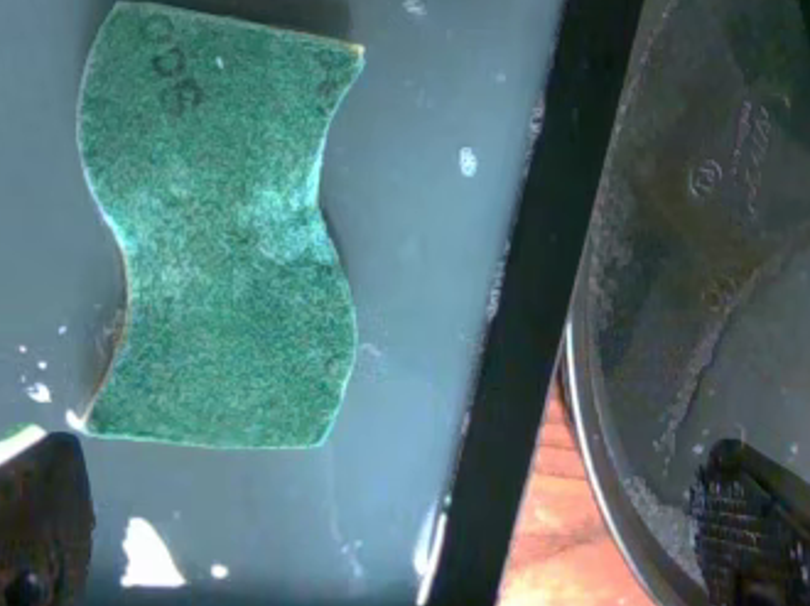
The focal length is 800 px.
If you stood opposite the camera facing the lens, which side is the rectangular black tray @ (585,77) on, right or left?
left

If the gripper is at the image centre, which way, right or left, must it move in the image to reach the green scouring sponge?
left

